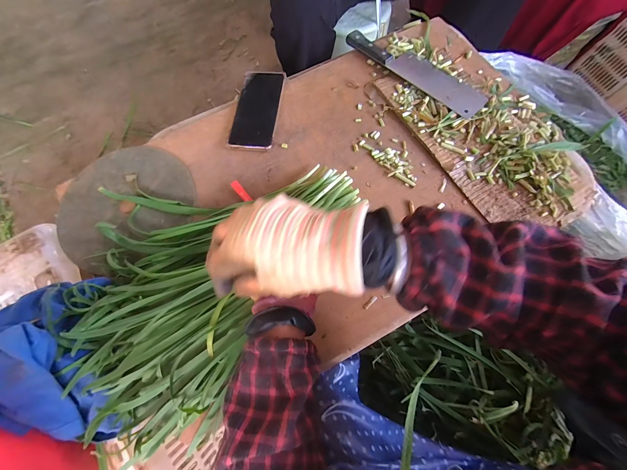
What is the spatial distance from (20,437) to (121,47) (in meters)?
1.260

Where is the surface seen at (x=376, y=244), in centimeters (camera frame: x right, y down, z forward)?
(4.4, 0.7, 18.4)

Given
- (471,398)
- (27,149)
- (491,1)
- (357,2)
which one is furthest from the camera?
(27,149)

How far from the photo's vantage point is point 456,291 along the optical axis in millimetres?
175

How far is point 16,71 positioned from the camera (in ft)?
3.318

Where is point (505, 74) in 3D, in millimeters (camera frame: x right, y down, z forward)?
(503, -422, 690)

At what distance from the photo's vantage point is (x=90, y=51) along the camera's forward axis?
39.62 inches

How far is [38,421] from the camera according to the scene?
0.913 ft

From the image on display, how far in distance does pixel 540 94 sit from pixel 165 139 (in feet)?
2.879

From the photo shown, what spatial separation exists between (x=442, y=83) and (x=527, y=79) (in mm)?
414

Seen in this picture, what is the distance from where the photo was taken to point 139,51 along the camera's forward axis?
99.9cm

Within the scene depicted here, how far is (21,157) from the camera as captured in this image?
0.886 meters

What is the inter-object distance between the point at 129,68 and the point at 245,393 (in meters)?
1.241

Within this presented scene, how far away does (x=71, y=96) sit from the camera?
0.955m

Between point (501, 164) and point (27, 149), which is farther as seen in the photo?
point (27, 149)

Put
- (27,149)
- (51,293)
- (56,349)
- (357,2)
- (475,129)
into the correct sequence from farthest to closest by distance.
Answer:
(27,149), (357,2), (475,129), (51,293), (56,349)

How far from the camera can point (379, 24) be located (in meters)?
0.711

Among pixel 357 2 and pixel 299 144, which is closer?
pixel 299 144

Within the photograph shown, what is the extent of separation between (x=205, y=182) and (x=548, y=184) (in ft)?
1.700

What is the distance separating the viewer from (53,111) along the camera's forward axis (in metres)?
0.942

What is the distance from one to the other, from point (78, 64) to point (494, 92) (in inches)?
54.21

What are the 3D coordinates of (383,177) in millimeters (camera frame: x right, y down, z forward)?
(111, -91, 419)

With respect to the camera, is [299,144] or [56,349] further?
[299,144]
